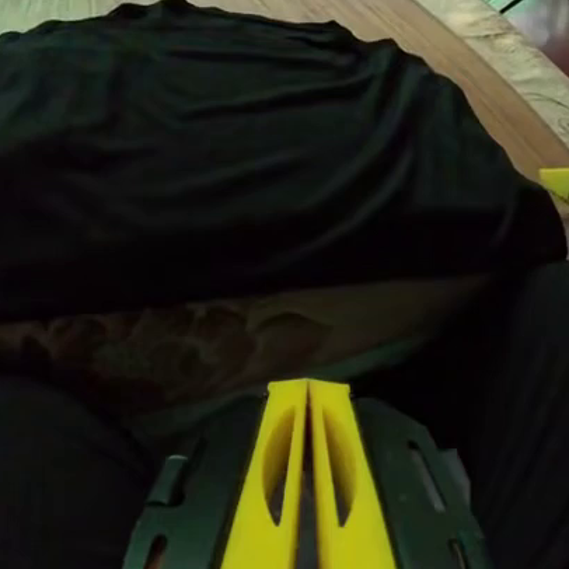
Seen from the camera, the spot at (117, 124) lies further off than the spot at (42, 210) by about 3 in.
The Euclidean distance from the spot at (530, 379) to the spot at (202, 206) measures 13 in.
Between the spot at (530, 379) and the spot at (402, 56), the lens is nearest to the spot at (530, 379).
Of the spot at (279, 149) and the spot at (437, 321), the one nearer the lens is the spot at (279, 149).
